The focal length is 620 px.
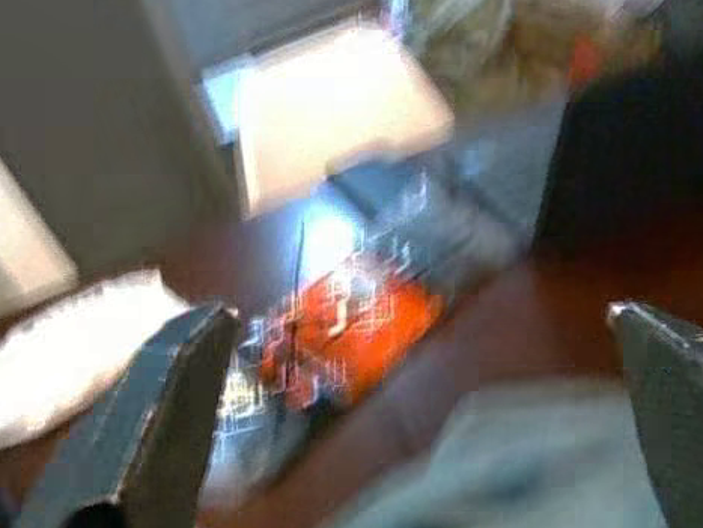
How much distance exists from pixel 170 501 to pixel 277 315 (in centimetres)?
30.8

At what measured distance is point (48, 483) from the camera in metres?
0.07

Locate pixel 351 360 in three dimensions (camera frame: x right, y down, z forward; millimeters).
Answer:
(0, 54, 349)

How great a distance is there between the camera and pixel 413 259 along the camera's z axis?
39.9 cm

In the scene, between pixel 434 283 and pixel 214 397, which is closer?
pixel 214 397

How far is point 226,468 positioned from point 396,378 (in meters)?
0.10

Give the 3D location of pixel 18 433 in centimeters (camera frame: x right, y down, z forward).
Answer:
(-20.0, 10.2, 38.3)

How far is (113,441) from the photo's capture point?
0.245 ft

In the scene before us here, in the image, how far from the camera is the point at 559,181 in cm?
35.0

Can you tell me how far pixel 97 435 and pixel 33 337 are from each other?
40.7 cm

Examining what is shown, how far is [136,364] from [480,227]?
13.53 inches

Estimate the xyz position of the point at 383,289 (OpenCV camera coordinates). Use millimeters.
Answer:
(20, 15, 382)

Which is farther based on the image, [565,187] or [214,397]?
[565,187]

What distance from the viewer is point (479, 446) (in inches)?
10.07

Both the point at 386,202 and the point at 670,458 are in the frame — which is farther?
the point at 386,202

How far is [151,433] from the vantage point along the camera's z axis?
2.98 inches

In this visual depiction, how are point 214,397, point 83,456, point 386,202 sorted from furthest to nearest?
point 386,202 → point 214,397 → point 83,456

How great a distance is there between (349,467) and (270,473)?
0.04 meters

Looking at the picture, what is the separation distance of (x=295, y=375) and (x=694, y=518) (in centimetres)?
28.3

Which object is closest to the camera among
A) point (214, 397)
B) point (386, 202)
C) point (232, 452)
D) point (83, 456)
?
point (83, 456)

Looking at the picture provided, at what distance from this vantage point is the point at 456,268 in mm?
385

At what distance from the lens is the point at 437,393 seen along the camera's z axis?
1.069 ft

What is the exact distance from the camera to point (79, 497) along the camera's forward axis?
68 mm
